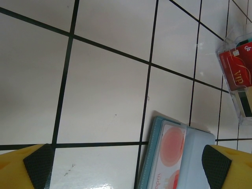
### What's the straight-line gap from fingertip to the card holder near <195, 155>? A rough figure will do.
approx. 19 cm

